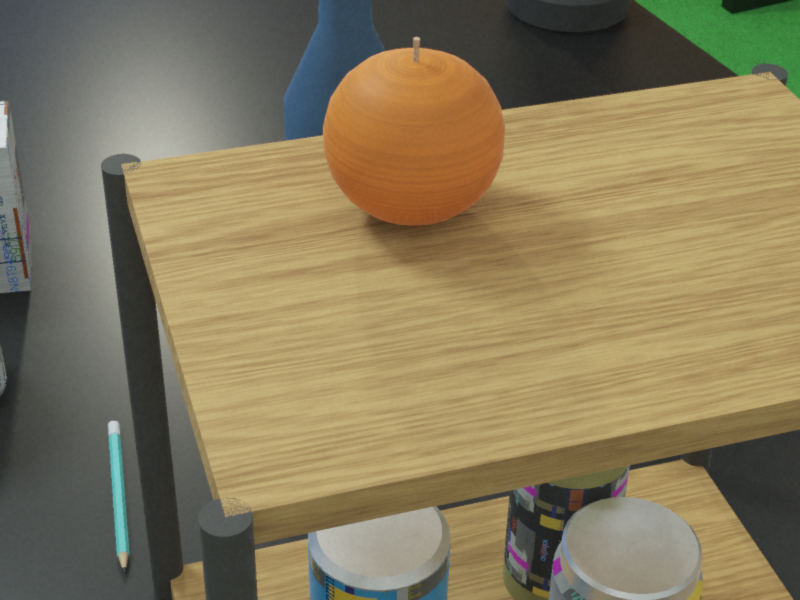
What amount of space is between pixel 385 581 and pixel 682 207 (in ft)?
0.690

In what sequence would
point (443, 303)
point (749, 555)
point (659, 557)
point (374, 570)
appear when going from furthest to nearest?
point (749, 555), point (659, 557), point (374, 570), point (443, 303)

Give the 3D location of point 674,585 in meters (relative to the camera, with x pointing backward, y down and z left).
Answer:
(-0.683, 0.134, -0.129)

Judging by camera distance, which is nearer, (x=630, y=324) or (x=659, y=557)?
(x=630, y=324)

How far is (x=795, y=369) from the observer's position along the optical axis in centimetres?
54.5

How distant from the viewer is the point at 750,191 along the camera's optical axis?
64.3 cm

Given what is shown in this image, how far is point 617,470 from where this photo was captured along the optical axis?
0.731 meters

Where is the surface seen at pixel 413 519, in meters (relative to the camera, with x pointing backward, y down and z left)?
(-0.676, 0.102, -0.006)

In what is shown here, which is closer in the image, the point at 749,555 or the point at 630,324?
the point at 630,324

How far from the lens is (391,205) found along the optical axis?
1.924 feet

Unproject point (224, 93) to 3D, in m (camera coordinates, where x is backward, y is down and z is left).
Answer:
(-1.272, -0.180, 0.153)

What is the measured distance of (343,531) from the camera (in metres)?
0.669

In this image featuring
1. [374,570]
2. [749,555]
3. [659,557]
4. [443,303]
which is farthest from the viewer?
[749,555]

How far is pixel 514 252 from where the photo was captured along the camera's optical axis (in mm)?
602

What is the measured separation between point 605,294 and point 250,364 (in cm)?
14.5

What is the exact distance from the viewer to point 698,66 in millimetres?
1327

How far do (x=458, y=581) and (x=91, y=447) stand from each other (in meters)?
0.256

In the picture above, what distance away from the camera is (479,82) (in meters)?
0.590

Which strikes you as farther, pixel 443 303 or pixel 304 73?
pixel 304 73

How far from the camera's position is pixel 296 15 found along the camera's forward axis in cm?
139.5

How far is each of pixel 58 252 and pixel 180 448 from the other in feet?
0.784

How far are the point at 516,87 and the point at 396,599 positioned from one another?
28.44 inches

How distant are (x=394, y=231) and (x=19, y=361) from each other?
1.470ft
